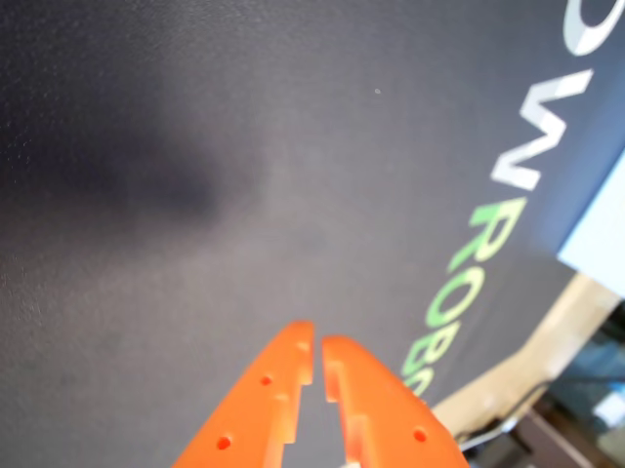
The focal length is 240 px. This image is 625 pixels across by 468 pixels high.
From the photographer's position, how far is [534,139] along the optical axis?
0.221m

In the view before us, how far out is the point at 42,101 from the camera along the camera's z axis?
0.274ft

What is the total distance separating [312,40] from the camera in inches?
4.41

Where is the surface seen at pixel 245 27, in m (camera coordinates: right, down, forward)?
(-0.025, -0.086, 0.100)

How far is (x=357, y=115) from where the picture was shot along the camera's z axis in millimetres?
138

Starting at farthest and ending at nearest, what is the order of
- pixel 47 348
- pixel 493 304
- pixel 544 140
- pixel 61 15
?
pixel 493 304 > pixel 544 140 > pixel 47 348 > pixel 61 15

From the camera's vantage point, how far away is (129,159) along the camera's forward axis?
10.2 cm

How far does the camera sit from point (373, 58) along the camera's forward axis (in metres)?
0.127

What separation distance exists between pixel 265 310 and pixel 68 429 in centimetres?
13.9

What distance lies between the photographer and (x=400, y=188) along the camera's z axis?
0.579 ft

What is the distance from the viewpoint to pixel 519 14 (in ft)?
0.506

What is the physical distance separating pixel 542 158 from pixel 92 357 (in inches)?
15.83

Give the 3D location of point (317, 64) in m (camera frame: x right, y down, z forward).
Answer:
(0.006, -0.083, 0.117)

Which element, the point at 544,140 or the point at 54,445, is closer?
the point at 54,445

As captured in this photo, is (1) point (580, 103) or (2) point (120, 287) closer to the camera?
(2) point (120, 287)

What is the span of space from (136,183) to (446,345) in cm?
41.2

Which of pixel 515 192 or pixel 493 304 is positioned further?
pixel 493 304

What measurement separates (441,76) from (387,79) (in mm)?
43

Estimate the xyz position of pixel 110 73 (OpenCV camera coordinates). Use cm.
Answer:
(-7.3, -6.0, 8.8)

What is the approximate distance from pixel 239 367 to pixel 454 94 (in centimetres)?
24.9

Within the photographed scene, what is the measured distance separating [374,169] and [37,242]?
17.6 cm

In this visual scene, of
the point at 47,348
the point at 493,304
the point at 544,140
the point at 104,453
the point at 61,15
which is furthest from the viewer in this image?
the point at 493,304

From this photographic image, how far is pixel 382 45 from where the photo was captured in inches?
4.98
